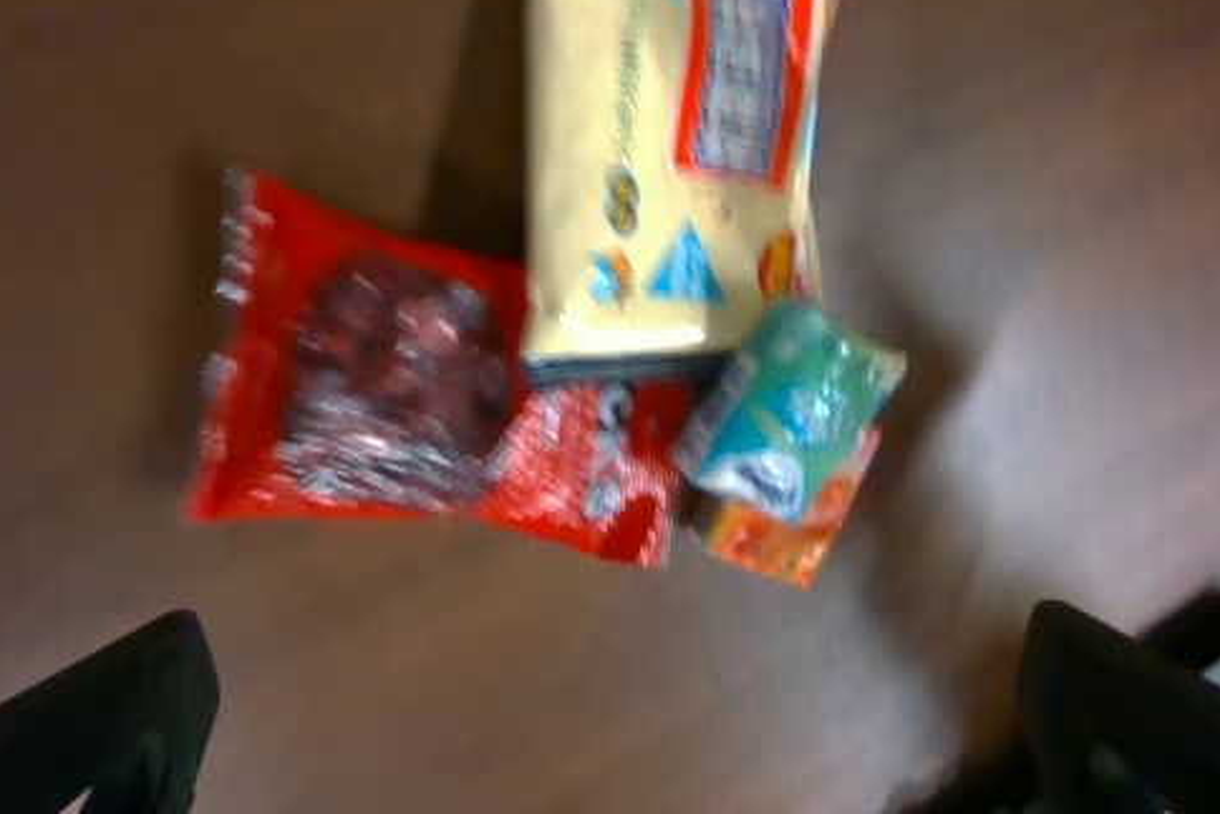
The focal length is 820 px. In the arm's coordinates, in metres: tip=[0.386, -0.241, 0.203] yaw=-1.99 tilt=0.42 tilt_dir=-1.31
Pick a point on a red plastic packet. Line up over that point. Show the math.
Red plastic packet: pixel (364, 376)
Spot straight below the gripper: (433, 356)
Error right in the picture ≈ -0.022 m
Error up in the picture ≈ -0.004 m
Picture right, in the arm's axes = (cos(yaw), sin(yaw)) = (cos(-1.99), sin(-1.99)) = (-0.407, -0.913)
Picture up, in the arm's axes = (-sin(yaw), cos(yaw)) = (0.913, -0.407)
Move = error right * picture right + error up * picture up = -0.022 * (-0.407, -0.913) + (-0.004) * (0.913, -0.407) = (0.005, 0.022) m
Goal = tip + move = (0.386, -0.241) + (0.005, 0.022) = (0.391, -0.219) m
Distance to move = sqrt(0.005^2 + 0.022^2) = 0.023 m
Lined up already (within 0.02 m)? 0.023 >= 0.02, so no
